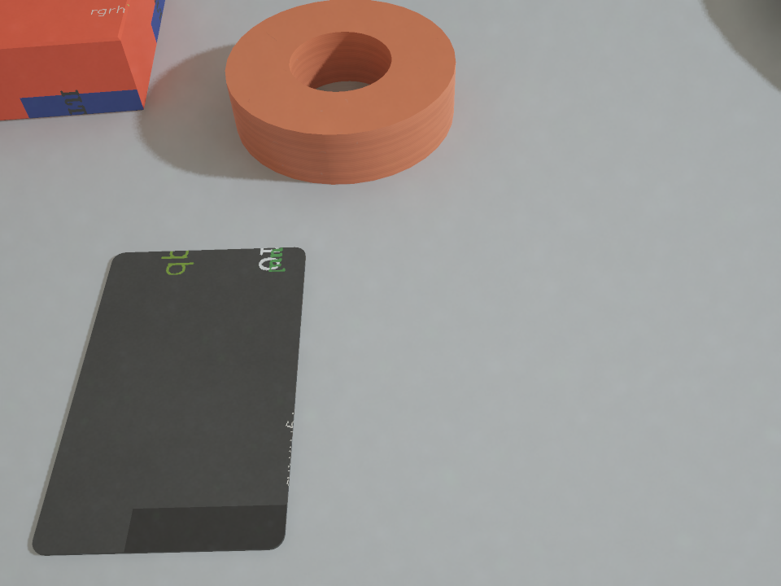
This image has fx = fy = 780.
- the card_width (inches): 2.1
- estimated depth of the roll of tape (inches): 8.8
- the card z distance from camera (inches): 7.3
